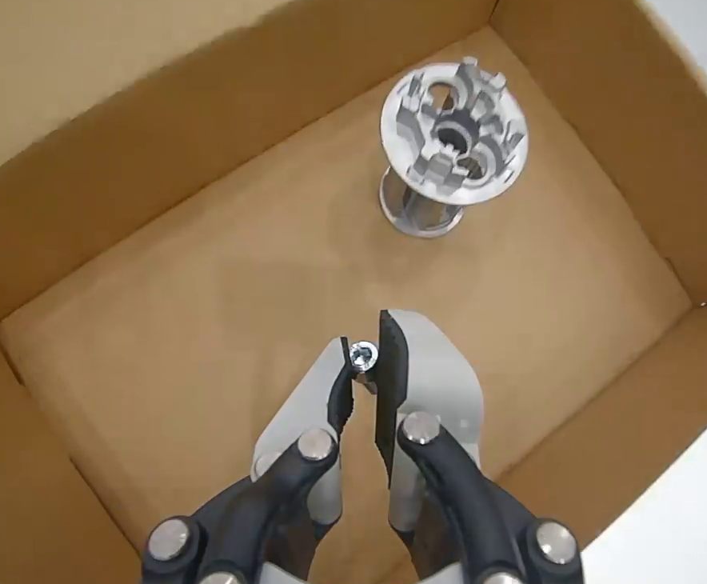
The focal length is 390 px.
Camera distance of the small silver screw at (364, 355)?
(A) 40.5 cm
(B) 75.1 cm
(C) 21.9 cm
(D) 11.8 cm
D
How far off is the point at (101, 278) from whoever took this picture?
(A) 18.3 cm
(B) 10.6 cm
A
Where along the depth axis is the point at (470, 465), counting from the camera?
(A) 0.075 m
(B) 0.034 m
A
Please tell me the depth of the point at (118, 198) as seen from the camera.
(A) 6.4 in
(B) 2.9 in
A
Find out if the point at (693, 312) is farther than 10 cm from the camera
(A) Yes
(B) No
A
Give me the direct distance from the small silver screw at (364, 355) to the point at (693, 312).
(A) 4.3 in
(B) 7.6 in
B
